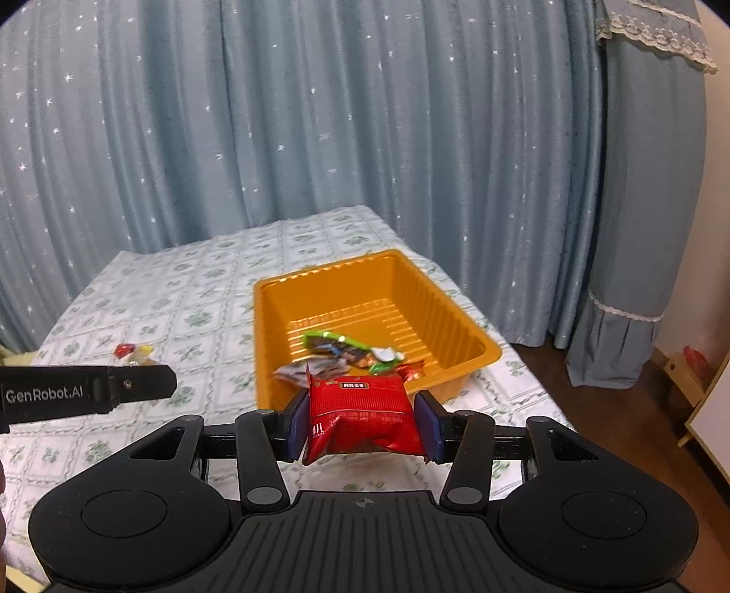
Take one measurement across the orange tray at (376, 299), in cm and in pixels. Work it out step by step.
Real size ~ 22.8 cm
Opposite edges: (254, 333), (475, 323)
Size in the image = sqrt((475 - 254)**2 + (333 - 323)**2) = 221 px
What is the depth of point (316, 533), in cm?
4.8
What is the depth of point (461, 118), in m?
0.83
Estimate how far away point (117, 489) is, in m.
0.05
